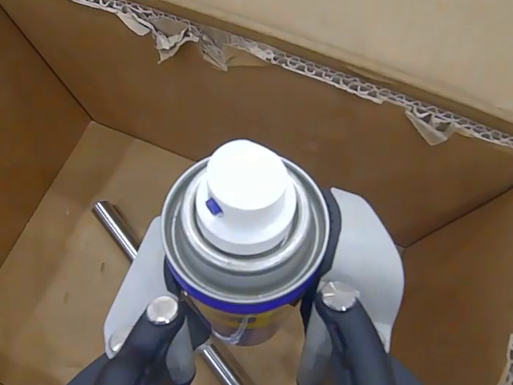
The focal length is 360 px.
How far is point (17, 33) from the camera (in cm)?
21.2
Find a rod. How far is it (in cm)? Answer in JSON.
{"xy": [110, 218], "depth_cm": 27.4}
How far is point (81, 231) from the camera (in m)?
0.28
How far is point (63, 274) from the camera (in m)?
0.28
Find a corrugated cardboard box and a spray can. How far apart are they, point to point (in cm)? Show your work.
Corrugated cardboard box: pixel (410, 3), depth: about 13.7 cm
Spray can: pixel (245, 223), depth: about 7.5 cm
Offset in the image plane: about 10.4 cm
Depth offset = 13.7 - 7.5 = 6.2 cm
Straight-line distance = sqrt(offset in the image plane^2 + depth offset^2) = sqrt(10.4^2 + 6.2^2) = 12.1 cm
